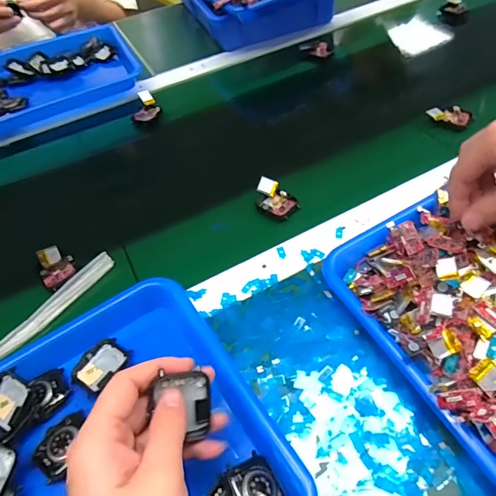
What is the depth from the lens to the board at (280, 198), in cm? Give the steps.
Edge pixels: (259, 179), (295, 212)
Physical size across the view ≈ 5.6 cm
Size in pixels = √((295 - 259)² + (212 - 179)²) = 49 px
Focal length ≈ 400 px
Distance from the camera = focal length × physical size / size in pixels = 400 × 5.6 / 49 = 45.7 cm
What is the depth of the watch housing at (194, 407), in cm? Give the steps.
Edge pixels: (186, 371), (187, 443)
Physical size across the view ≈ 4.6 cm
Size in pixels = √((187 - 186)² + (443 - 371)²) = 72 px
Distance from the camera = focal length × physical size / size in pixels = 400 × 4.6 / 72 = 25.6 cm
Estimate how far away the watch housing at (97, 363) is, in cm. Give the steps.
Edge pixels: (72, 382), (115, 340)
Physical size across the view ≈ 5.3 cm
Size in pixels = √((115 - 72)² + (382 - 340)²) = 60 px
Distance from the camera = focal length × physical size / size in pixels = 400 × 5.3 / 60 = 35.3 cm
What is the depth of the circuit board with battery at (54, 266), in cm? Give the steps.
Edge pixels: (44, 248), (57, 290)
Physical size across the view ≈ 4.6 cm
Size in pixels = √((57 - 44)² + (290 - 248)²) = 44 px
Distance from the camera = focal length × physical size / size in pixels = 400 × 4.6 / 44 = 41.8 cm
